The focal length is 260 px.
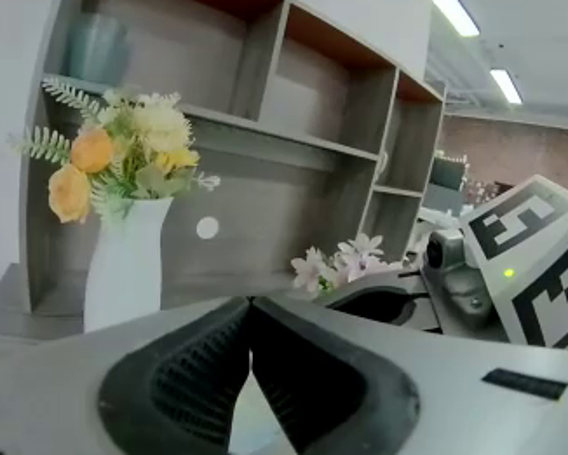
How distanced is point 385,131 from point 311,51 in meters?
0.245

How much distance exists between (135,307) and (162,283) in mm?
260

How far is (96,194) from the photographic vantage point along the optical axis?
0.175 m

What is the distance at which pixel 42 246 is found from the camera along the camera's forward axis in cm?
32.6

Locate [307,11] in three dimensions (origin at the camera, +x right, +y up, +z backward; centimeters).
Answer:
(4.9, 34.3, -33.6)

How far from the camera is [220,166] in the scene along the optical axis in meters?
0.496

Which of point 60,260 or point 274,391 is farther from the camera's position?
point 60,260

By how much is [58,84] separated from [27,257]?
9.95 inches

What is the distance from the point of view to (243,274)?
62.8 centimetres

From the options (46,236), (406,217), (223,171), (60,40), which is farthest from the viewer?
(406,217)

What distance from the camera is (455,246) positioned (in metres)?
0.151

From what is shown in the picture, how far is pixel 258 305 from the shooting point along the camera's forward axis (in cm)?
10.8

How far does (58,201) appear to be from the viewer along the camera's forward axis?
0.154 meters

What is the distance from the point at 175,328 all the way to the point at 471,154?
6165 millimetres

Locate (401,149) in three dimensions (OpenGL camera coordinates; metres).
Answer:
(0.364, 0.226, -0.757)

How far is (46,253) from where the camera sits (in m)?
0.348

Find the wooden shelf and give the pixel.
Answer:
[270, 84]

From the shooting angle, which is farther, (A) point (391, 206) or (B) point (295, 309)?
(A) point (391, 206)
